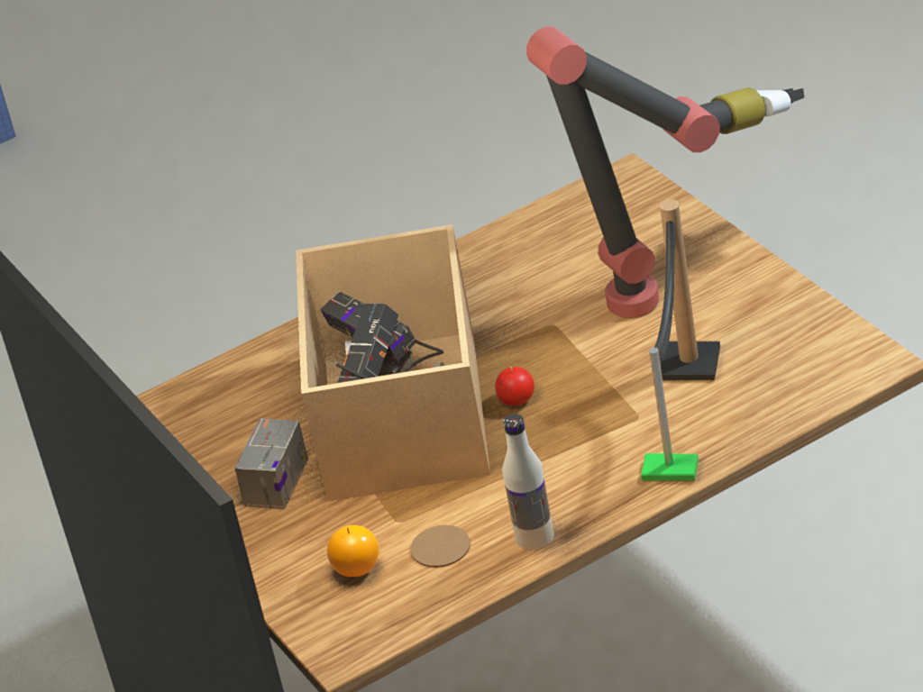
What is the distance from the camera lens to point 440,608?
4179 mm

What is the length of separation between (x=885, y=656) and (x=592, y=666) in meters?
0.519

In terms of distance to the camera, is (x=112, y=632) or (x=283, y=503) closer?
(x=283, y=503)

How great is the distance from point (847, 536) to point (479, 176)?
1.496 m

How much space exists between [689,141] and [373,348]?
60.5 cm

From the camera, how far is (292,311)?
599.8 centimetres

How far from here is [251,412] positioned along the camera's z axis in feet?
15.167

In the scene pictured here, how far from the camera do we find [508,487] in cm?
419.0

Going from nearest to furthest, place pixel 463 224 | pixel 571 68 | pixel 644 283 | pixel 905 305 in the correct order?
1. pixel 571 68
2. pixel 644 283
3. pixel 905 305
4. pixel 463 224

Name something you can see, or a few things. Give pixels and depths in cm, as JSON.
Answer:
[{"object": "bottle", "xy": [525, 488], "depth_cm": 417.7}]

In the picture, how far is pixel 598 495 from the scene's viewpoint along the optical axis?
4.328 meters

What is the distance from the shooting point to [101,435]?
4.213 meters

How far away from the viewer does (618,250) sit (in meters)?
4.599

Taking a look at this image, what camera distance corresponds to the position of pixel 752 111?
4.541 meters

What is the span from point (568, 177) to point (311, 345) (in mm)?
1872

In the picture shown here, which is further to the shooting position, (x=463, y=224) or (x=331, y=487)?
(x=463, y=224)

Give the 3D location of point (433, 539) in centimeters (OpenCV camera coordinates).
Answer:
(-4.4, 29.6, 429.9)

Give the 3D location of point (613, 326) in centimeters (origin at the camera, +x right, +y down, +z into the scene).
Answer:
(25.2, -3.2, 465.7)
